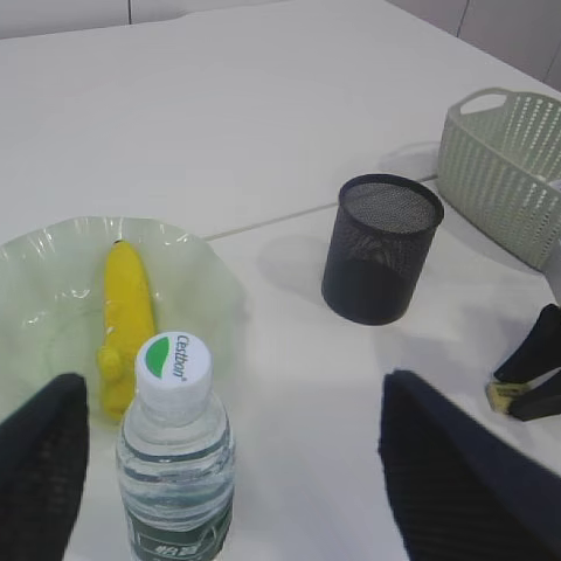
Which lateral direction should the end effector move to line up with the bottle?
left
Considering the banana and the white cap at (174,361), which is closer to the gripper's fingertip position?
the white cap
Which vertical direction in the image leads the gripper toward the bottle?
down
